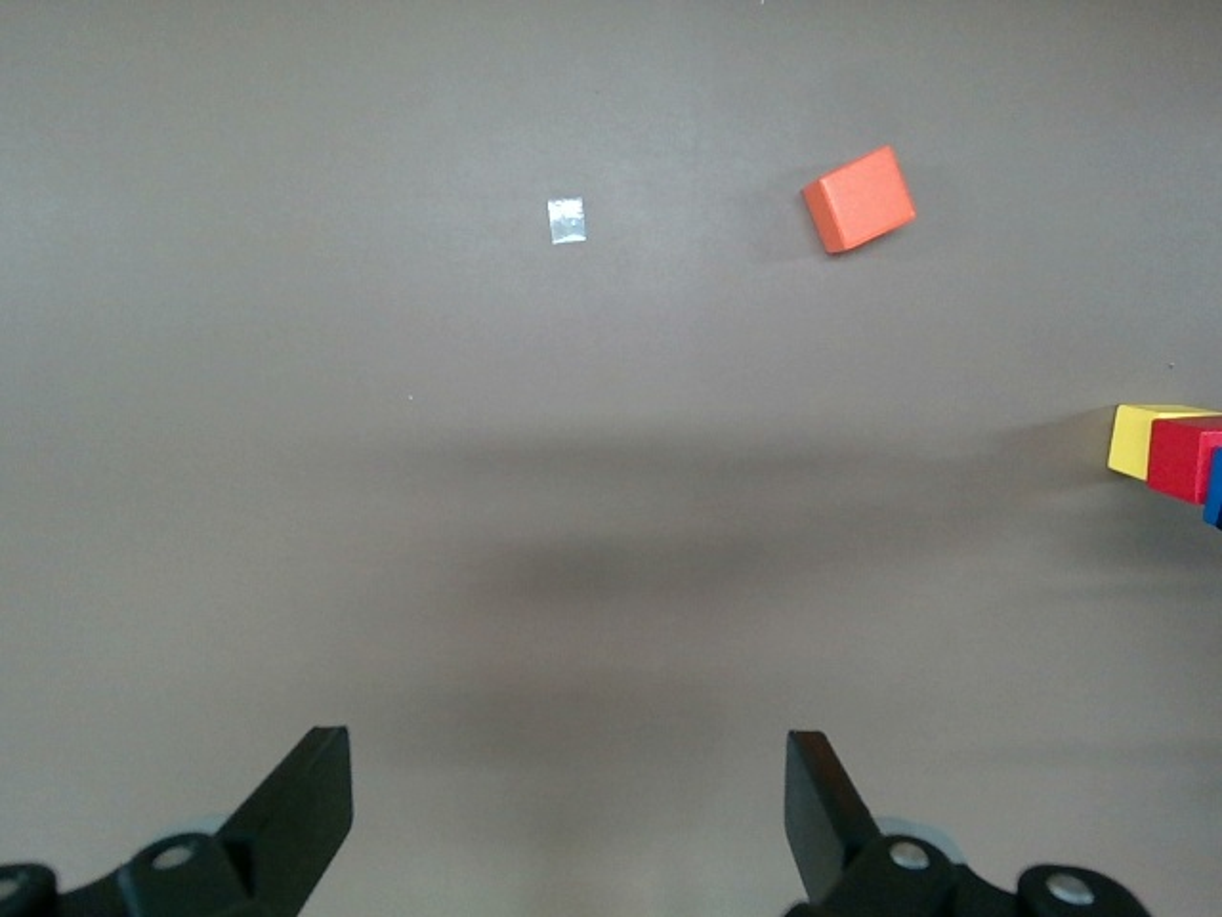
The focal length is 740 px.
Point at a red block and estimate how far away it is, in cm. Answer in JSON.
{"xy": [1186, 440], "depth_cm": 47.3}
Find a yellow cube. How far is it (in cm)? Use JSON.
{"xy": [1135, 419], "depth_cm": 53.2}
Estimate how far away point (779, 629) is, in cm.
59.1
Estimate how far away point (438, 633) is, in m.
0.595
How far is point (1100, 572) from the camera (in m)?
0.577
